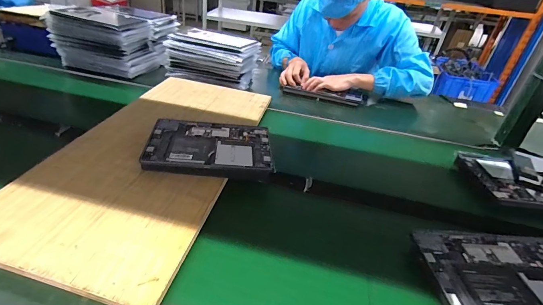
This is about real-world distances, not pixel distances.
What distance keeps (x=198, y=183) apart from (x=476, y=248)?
47.6 cm

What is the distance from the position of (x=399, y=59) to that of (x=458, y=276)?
31.53 inches

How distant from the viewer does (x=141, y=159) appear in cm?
57.1

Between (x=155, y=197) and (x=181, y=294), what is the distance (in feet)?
0.60

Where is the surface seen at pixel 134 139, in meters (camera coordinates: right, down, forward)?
(-0.298, -0.027, 0.652)

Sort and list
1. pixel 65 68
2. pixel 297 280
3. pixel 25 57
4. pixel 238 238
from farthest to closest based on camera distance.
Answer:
pixel 25 57 → pixel 65 68 → pixel 238 238 → pixel 297 280

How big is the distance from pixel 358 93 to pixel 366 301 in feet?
2.46

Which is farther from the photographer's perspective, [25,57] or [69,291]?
[25,57]

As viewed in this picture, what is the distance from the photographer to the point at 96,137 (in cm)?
64.2

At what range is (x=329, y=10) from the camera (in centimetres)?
96.4

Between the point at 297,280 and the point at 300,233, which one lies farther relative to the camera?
the point at 300,233

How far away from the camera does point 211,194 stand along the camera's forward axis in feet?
1.81

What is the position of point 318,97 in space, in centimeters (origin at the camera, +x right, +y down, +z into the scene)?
(14.7, -17.9, 101.3)

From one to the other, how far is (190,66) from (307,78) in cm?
39.8

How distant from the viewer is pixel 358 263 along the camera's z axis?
508mm

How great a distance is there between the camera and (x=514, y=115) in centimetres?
83.9

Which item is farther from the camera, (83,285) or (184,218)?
(184,218)

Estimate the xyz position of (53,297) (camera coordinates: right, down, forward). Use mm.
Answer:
(-270, 180, 367)

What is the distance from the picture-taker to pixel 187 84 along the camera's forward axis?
3.051 ft

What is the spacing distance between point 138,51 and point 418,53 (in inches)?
35.91

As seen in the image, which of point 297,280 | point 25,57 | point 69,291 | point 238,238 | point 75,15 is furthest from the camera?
point 25,57

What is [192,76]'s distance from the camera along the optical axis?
3.335ft

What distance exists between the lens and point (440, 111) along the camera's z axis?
1141 millimetres
